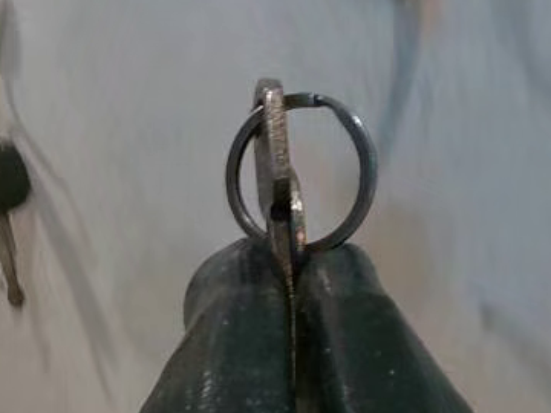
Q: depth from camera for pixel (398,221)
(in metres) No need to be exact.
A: Approx. 0.13 m.
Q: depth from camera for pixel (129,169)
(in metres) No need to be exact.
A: Approx. 0.21 m.
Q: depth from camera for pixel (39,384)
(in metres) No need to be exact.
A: Approx. 0.34 m.
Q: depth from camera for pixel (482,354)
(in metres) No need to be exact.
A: Approx. 0.13 m.
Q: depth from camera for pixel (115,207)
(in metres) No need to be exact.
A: Approx. 0.23 m.
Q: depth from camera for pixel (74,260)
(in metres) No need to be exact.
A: Approx. 0.26 m.
